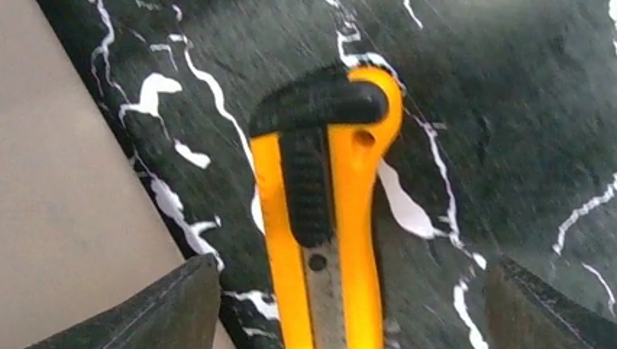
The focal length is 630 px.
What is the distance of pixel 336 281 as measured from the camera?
0.565 feet

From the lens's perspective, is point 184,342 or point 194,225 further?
point 194,225

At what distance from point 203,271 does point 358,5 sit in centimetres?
7.3

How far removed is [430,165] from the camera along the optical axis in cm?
16.3

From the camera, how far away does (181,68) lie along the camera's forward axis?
17.8 cm

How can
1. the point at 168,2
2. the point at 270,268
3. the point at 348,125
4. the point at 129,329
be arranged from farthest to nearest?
1. the point at 270,268
2. the point at 168,2
3. the point at 348,125
4. the point at 129,329

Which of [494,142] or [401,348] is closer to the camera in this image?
[494,142]

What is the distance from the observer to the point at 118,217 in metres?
0.177

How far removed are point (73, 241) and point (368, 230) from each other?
0.244 feet

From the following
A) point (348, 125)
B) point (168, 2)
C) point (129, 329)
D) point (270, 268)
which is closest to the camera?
point (129, 329)

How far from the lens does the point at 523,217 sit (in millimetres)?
160

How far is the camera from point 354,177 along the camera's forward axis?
15.6 cm

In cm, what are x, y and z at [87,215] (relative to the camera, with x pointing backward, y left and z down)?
(-16.7, 5.7, 1.1)

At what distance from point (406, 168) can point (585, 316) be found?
2.91 inches

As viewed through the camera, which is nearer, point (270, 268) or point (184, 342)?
point (184, 342)

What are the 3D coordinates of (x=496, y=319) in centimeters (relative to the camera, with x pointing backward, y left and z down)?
(-13.2, -4.1, 3.1)

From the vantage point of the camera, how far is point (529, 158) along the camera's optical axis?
153 millimetres

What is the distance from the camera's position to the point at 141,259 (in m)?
0.182

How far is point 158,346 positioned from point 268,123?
0.068 m

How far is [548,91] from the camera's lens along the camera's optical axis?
5.71 inches

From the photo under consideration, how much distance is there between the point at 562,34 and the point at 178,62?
0.332 ft

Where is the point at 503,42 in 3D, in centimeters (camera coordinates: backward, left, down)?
(-14.5, -4.6, -3.1)

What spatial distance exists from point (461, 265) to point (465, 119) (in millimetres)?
43
